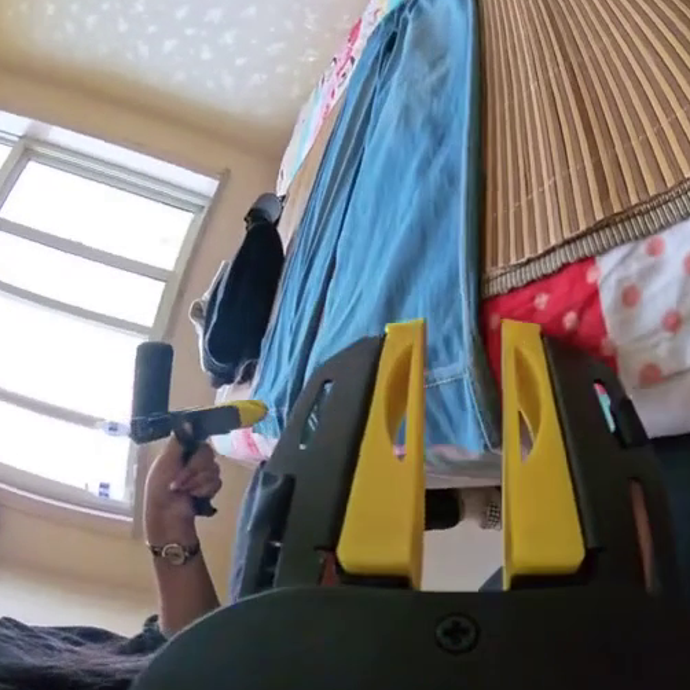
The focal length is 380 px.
In this picture, how far from the camera is the spot at (113, 272) in cm? Spell it out.
Answer: two hundred three centimetres
Is the spot at (128, 282) at a shallower depth than the spot at (671, 287)? Answer yes or no.
Answer: no
I want to know how far the spot at (584, 55) is from the camera. Measure in cm. Spell it out.
Answer: sixteen centimetres
Say the depth of the spot at (470, 505). Measure in cm. Spell it out.
Answer: eighty-four centimetres
